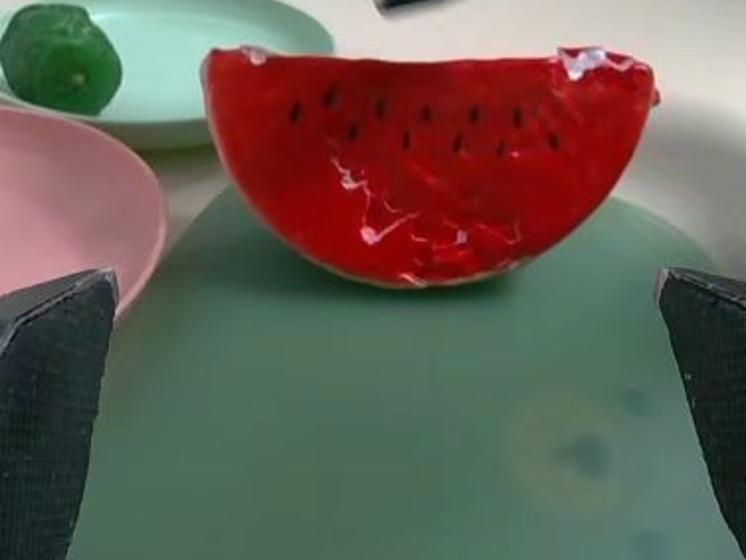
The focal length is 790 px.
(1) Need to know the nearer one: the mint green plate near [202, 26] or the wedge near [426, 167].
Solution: The wedge
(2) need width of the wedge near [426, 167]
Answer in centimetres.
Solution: Approximately 7.8 centimetres
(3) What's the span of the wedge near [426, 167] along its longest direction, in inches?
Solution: Approximately 5.5 inches
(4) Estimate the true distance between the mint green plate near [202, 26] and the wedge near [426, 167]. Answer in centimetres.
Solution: Approximately 27.3 centimetres
